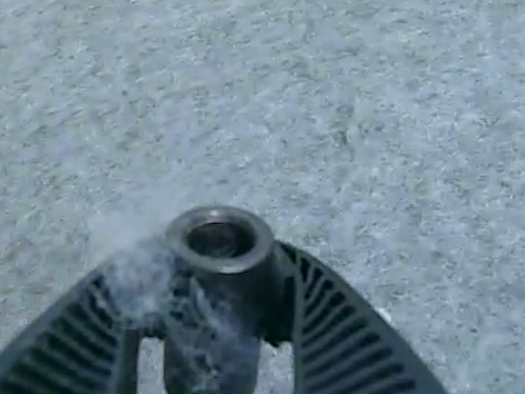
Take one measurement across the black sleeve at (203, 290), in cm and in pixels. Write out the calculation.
True size ≈ 2.9 cm
Edge pixels: (161, 232), (258, 365)
Size in the image = √((258 - 161)² + (365 - 232)²) = 165 px
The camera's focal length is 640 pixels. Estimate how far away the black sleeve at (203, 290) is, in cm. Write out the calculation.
Depth = focal length × true size / size in the image = 640 × 2.9 / 165 = 11.2 cm
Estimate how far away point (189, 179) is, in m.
0.274
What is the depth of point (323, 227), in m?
0.241
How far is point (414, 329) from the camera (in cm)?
20.7
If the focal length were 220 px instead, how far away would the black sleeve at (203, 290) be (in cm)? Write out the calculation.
Depth = focal length × true size / size in the image = 220 × 2.9 / 165 = 3.9 cm
